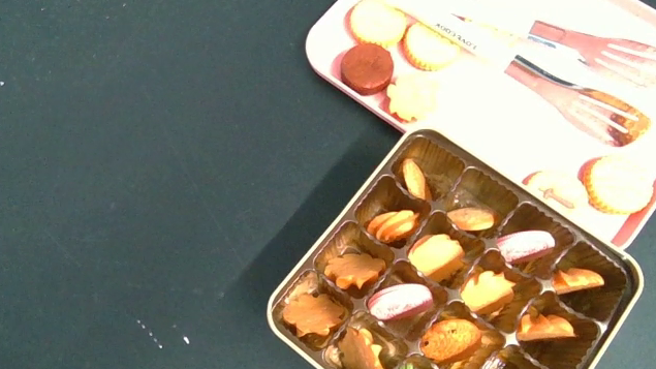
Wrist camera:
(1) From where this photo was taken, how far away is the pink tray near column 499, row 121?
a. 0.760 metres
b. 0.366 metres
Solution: b
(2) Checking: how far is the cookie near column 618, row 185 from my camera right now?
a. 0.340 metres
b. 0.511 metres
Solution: a
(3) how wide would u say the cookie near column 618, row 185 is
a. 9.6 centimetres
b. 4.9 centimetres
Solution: b
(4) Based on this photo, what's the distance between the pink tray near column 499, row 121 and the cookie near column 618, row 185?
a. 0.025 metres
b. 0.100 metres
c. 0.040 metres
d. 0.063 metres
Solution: b
